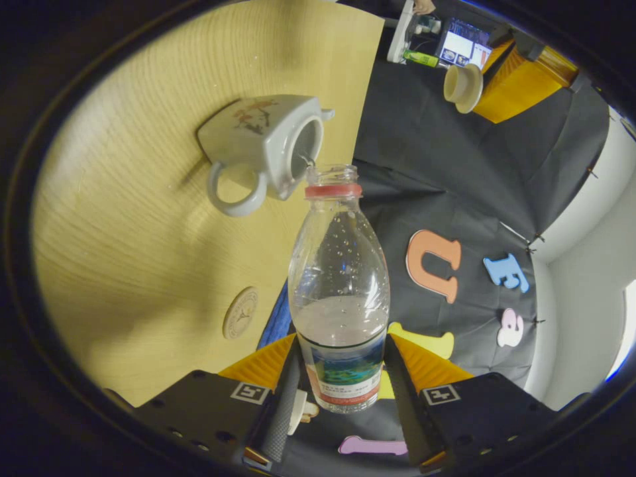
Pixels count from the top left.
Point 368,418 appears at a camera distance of 38.8 cm.
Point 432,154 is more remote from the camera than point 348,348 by 65.3 cm.
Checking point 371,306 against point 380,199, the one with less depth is point 371,306.
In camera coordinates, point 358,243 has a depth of 9.5 cm.
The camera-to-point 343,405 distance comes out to 10.5 cm.
